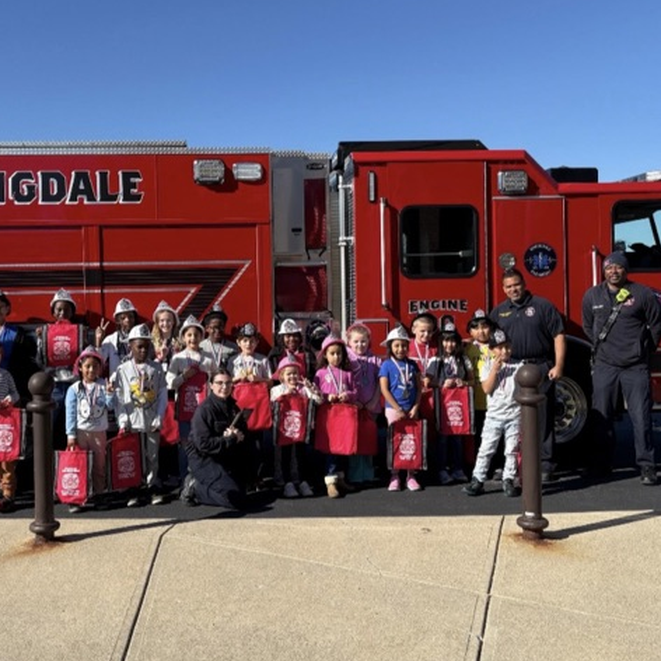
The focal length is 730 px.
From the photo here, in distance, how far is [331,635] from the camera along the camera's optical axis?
11.7 ft

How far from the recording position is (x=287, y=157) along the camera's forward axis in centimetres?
697

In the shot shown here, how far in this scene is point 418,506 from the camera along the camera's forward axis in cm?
586

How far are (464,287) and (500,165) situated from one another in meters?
1.19

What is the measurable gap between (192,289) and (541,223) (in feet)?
10.9

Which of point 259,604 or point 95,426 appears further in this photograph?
point 95,426

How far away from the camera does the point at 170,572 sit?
4203 mm

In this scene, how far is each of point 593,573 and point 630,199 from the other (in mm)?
4003

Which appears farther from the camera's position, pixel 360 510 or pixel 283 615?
pixel 360 510

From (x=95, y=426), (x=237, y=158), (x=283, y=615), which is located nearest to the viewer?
(x=283, y=615)

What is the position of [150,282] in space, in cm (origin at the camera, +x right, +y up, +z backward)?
(-165, 44, -655)

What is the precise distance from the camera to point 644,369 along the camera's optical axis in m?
6.60

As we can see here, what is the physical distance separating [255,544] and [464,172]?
4.01 metres

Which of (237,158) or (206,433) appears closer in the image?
(206,433)

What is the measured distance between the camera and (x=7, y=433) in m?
5.44

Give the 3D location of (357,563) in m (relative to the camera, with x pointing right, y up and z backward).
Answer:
(0.16, -1.39, -4.45)

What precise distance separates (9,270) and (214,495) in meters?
2.77

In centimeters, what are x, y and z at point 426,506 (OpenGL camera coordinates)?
(74, -137, -586)

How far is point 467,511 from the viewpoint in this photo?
5.72 meters

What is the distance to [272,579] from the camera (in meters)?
4.17

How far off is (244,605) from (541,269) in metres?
4.48

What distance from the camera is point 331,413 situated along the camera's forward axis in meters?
6.07

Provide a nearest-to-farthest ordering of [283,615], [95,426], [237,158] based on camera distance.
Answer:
[283,615]
[95,426]
[237,158]
